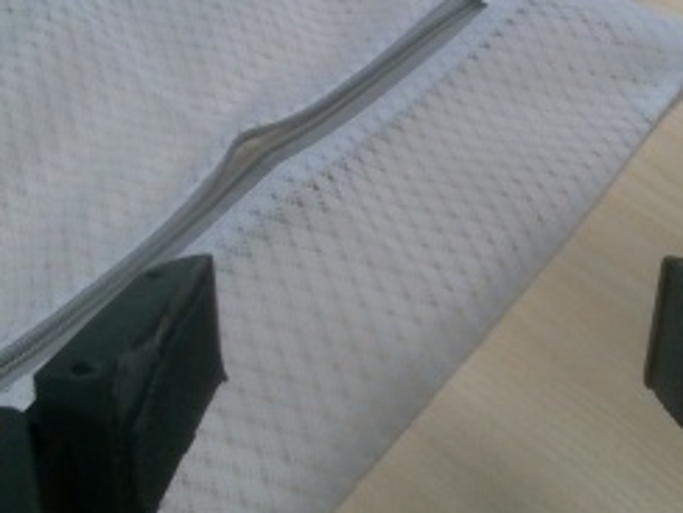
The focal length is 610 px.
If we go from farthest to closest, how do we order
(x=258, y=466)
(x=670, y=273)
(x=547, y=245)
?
1. (x=547, y=245)
2. (x=258, y=466)
3. (x=670, y=273)

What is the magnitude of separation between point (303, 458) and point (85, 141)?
0.129 metres

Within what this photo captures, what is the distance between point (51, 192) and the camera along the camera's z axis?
0.647 feet

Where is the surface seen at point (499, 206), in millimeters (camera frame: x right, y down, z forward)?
(49, -16, 186)

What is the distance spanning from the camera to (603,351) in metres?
0.165

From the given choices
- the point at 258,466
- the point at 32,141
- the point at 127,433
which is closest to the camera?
the point at 127,433

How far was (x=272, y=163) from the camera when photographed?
0.196 m

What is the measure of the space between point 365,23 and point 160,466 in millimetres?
195

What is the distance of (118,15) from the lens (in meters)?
0.234

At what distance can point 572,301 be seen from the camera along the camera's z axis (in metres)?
0.172

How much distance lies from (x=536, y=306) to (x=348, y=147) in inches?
3.05

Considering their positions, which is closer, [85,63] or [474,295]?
[474,295]

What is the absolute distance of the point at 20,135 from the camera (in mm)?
208

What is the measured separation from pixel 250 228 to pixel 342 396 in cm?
5.8

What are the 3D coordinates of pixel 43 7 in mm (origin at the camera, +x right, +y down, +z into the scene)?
(-113, -95, 235)

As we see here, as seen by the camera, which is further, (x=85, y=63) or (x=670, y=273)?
(x=85, y=63)

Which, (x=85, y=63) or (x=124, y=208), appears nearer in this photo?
(x=124, y=208)

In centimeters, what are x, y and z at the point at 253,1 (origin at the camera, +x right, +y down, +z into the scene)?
(-3.4, -10.0, 23.8)

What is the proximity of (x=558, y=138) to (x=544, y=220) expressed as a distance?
3.3cm

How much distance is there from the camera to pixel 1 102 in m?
0.215

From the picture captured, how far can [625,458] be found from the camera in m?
0.151

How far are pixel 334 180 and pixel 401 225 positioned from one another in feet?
0.085

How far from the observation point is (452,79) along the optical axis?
212 mm
